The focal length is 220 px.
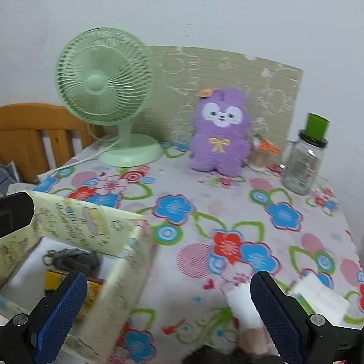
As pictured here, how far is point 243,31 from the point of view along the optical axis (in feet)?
1.47

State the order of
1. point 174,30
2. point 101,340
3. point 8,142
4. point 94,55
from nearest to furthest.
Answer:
point 101,340
point 94,55
point 174,30
point 8,142

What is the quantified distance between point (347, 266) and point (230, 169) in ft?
1.07

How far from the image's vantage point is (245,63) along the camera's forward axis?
19.44 inches

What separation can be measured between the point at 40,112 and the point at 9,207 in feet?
2.52

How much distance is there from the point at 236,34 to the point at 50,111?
633mm

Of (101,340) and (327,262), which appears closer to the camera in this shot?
(101,340)

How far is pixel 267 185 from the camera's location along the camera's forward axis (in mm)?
493

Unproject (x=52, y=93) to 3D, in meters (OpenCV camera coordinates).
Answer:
(-0.443, -0.332, 0.643)

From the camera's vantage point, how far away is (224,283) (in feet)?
0.90

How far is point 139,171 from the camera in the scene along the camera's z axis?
19.88 inches

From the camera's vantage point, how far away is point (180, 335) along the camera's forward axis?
20.9cm

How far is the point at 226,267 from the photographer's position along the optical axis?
29.8 cm

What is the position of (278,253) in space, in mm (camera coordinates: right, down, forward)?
(161, 111, 325)

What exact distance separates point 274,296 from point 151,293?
210mm

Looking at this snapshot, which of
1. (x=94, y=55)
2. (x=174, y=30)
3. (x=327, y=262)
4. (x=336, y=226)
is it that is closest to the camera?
(x=327, y=262)

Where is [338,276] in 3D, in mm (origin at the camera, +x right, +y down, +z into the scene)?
(272, 148, 284)

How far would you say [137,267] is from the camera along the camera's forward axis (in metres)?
0.22

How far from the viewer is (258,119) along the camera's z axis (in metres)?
0.56

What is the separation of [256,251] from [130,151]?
0.38 m

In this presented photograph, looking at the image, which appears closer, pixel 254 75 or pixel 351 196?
pixel 254 75

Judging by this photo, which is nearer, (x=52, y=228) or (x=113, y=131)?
(x=52, y=228)

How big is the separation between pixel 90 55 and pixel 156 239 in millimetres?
359
